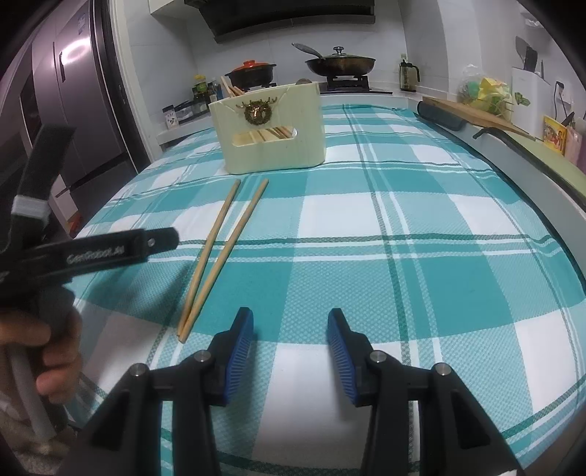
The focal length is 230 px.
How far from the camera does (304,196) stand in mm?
253

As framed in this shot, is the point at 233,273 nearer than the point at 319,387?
No

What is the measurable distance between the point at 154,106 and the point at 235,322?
3.540ft

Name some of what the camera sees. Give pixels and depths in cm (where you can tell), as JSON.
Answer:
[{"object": "holder", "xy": [273, 128], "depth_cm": 27.3}, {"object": "pan", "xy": [341, 64], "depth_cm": 65.4}, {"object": "red-lidded pot", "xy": [251, 71], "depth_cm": 75.0}, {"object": "cutting board", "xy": [473, 112]}, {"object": "chopsticks", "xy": [226, 249], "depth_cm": 20.3}]

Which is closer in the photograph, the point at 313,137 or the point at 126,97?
the point at 313,137

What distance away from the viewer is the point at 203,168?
1.307 feet

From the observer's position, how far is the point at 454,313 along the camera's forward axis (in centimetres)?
11.9

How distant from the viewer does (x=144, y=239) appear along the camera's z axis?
120mm

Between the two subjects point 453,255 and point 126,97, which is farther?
point 126,97

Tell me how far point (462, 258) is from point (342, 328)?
0.439ft

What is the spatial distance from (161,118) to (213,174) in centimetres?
77.5

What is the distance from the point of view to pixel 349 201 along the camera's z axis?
0.231 m

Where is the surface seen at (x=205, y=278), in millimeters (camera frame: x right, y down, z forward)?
(-72, 21, 184)

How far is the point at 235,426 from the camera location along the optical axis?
0.310ft

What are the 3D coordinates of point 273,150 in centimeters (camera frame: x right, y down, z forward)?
(-2.3, -14.8, 30.0)

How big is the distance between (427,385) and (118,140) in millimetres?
1220

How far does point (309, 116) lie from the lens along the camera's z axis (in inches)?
10.29

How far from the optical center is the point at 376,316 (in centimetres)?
13.4
